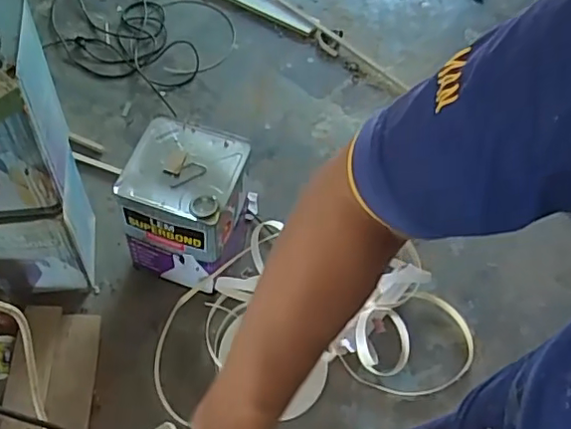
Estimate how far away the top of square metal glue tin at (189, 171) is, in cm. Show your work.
Opposite edges: (122, 171), (234, 205)
Real size ≈ 25.1 cm
Size in pixels = √((234 − 122)² + (205 − 171)²) = 117 px
Focal length ≈ 570 px
Distance = focal length × real size / size in pixels = 570 × 25.1 / 117 = 122.3 cm
